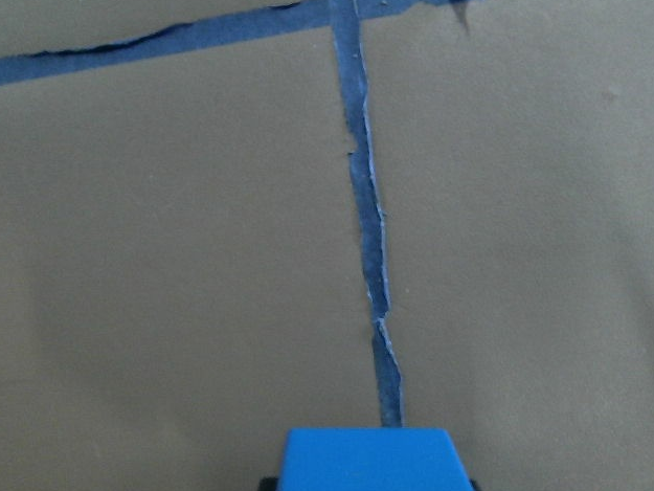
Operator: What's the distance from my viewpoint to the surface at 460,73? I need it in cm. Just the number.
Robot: 15.7
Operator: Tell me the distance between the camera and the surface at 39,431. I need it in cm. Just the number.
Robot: 18.0
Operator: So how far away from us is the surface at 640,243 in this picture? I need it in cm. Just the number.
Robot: 15.4
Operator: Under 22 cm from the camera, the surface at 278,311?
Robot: Yep
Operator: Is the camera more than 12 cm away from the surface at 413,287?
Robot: Yep
